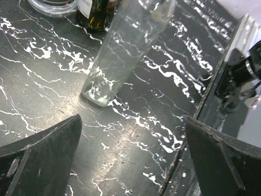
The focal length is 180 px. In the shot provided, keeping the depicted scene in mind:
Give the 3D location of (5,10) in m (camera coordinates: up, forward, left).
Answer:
(0.155, 0.318, 0.222)

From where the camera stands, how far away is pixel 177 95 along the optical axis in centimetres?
40.3

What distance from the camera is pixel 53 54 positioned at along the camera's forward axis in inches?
12.85

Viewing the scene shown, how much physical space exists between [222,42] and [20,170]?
59.0cm

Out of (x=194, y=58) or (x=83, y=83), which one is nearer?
(x=83, y=83)

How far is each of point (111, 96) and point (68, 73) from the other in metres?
0.09

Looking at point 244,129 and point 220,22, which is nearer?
point 244,129

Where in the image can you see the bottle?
(122, 57)

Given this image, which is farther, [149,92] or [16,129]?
[149,92]

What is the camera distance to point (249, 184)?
66mm

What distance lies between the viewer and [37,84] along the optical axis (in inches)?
11.83

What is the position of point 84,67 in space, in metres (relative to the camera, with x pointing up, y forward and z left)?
(0.058, 0.340, 0.087)

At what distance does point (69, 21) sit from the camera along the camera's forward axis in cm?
35.8

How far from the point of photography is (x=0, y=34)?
0.30 m

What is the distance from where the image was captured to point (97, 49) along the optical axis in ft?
1.19

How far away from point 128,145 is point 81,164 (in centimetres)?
8.8

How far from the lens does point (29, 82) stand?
29.7cm

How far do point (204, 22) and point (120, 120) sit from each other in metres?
0.40
